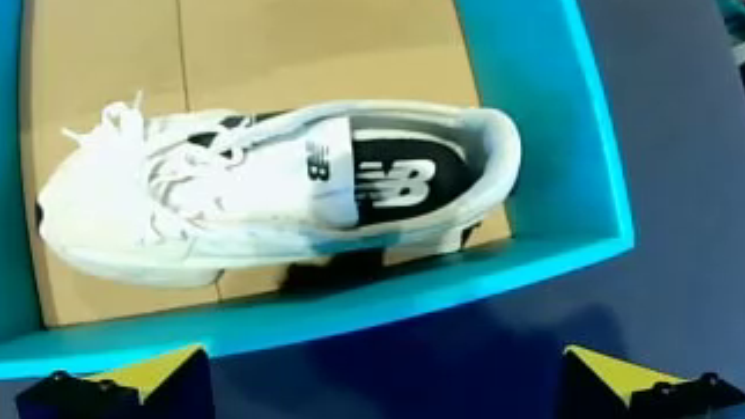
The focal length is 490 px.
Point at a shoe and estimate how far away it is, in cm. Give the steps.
Position in the image: (172, 200)
Edge pixels: (277, 114), (277, 265)
Size in pixels = 265 - 114 = 151 px
Physical size ~ 7.8 cm
Depth = focal length * physical size / size in pixels = 490 * 7.8 / 151 = 25.3 cm
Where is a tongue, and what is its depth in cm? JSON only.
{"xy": [294, 177], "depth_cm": 22.7}
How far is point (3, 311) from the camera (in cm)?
23.7
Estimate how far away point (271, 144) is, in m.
0.234
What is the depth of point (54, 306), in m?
0.286
